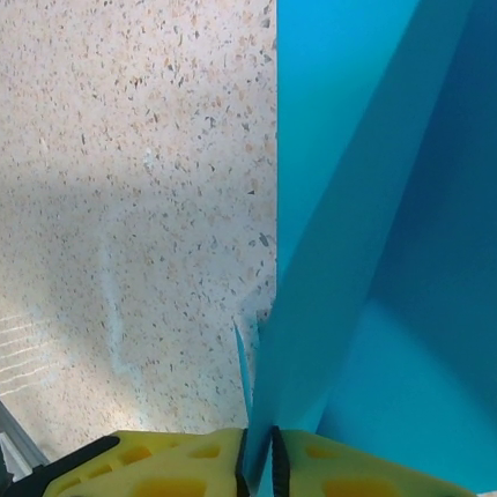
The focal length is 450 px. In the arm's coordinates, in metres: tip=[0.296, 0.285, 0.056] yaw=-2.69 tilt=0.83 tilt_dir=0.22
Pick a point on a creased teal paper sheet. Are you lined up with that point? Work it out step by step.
Creased teal paper sheet: at (362, 62)
Going straight down, the gripper lands at: (383, 375)
Offset right in the picture ≈ -0.013 m
Offset up in the picture ≈ 0.079 m
Picture right, in the arm's axes = (cos(yaw), sin(yaw)) = (cos(-2.69), sin(-2.69)) = (-0.900, -0.436)
Picture up, in the arm's axes = (-sin(yaw), cos(yaw)) = (0.436, -0.900)
Move = offset right * picture right + offset up * picture up = -0.013 * (-0.900, -0.436) + 0.079 * (0.436, -0.900) = (0.046, -0.065) m
Goal = tip + move = (0.296, 0.285) + (0.046, -0.065) = (0.342, 0.220) m
Distance to move = sqrt(0.046^2 + (-0.065)^2) = 0.080 m
Lined up (within 0.02 m)? 0.080 >= 0.02, so no
